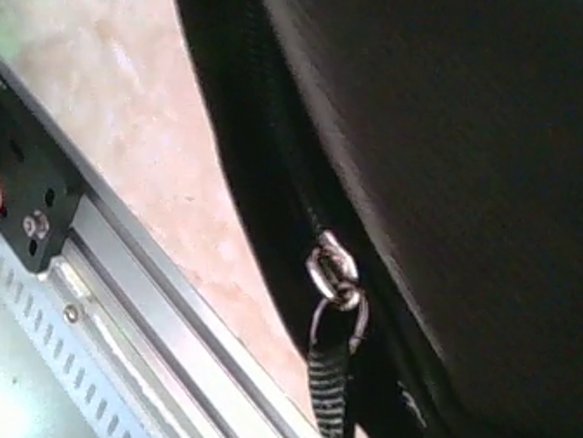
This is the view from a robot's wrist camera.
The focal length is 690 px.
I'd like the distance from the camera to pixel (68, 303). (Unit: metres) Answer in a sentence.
From the lens, pixel (68, 303) is about 0.372 m away.

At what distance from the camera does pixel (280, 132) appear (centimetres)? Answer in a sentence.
From the lens, pixel (280, 132) is about 10.1 cm away.

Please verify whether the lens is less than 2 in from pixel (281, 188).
no

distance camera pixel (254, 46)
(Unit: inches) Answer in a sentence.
From the lens, pixel (254, 46) is about 4.0 in away.

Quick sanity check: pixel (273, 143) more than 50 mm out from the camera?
yes

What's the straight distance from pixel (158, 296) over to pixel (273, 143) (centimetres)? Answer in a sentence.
Pixel (158, 296) and pixel (273, 143) sit about 23.3 cm from each other.

